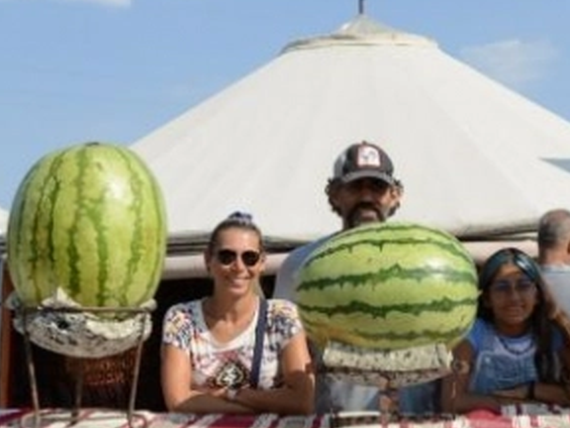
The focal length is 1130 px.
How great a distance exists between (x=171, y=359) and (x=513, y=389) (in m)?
1.07

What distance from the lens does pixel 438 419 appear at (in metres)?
3.04

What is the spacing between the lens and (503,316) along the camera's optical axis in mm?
3519

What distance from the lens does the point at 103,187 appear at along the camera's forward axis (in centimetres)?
293

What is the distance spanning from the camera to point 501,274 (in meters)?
3.49

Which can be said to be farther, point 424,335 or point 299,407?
point 299,407

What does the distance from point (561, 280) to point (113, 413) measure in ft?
6.75

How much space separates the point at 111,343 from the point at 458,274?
90cm

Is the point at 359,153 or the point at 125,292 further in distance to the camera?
the point at 359,153

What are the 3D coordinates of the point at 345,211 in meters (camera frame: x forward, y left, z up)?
(3.89, -0.21, 0.01)

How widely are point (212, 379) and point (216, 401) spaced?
0.37 ft

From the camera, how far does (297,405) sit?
3324 millimetres

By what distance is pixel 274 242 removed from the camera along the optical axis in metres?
7.90

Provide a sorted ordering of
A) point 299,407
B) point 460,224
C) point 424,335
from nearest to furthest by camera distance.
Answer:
point 424,335
point 299,407
point 460,224

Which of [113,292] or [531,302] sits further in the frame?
[531,302]

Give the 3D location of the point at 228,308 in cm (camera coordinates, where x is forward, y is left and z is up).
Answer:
(351, 17, -29)

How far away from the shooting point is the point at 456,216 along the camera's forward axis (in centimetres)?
789

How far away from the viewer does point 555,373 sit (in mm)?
3512

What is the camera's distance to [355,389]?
11.6 feet

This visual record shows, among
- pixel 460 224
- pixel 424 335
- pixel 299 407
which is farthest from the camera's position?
pixel 460 224

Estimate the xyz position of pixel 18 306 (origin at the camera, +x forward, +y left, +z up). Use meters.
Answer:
(3.02, 0.70, -0.24)

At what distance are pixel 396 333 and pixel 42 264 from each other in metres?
0.92

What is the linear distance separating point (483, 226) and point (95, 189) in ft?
16.8
